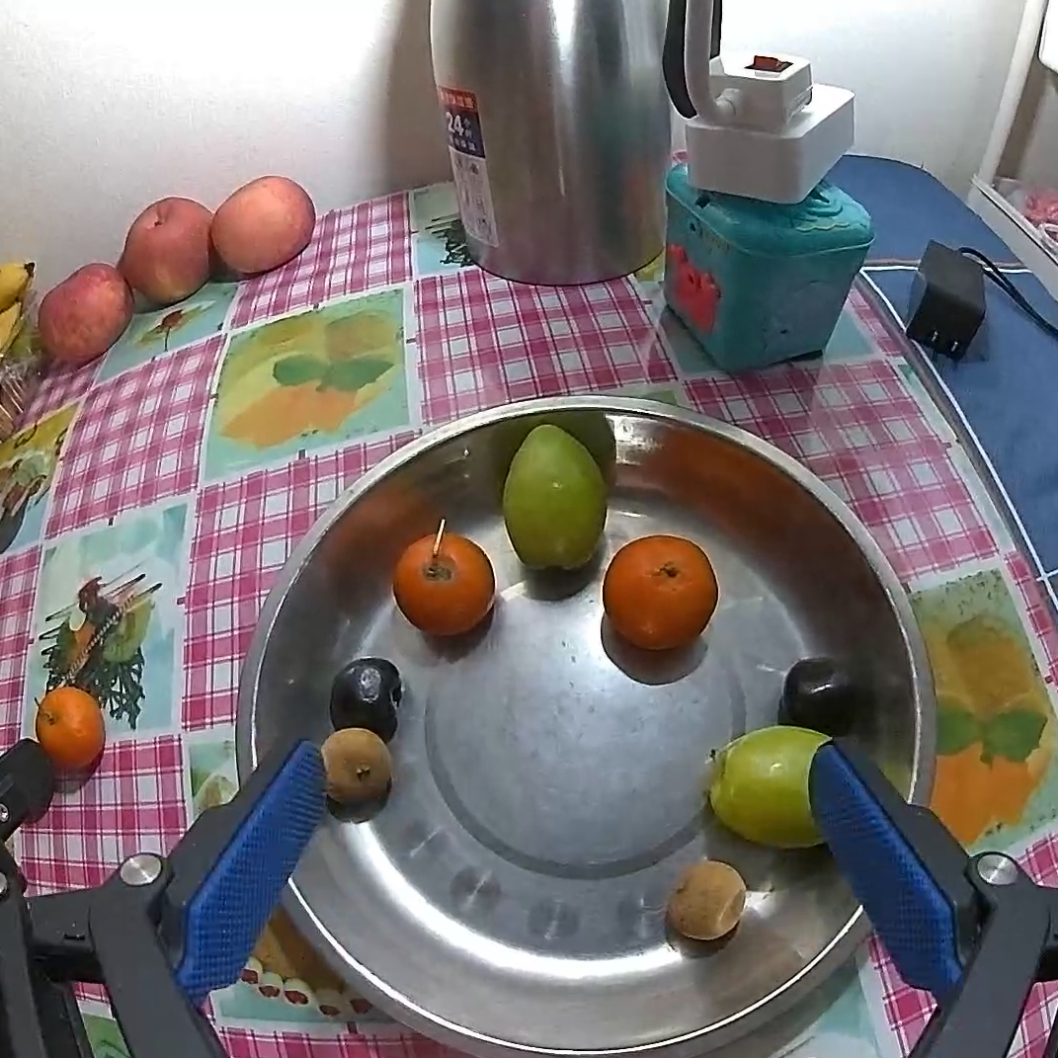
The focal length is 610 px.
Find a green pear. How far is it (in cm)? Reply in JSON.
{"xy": [552, 502], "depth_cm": 21.1}
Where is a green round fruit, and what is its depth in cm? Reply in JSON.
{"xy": [761, 773], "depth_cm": 16.7}
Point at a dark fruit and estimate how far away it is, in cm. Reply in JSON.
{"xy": [366, 693], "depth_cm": 20.1}
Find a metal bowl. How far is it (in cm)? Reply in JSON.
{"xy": [492, 907], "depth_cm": 18.2}
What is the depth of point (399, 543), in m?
0.23
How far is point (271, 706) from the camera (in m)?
0.19
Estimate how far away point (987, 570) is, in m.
0.23
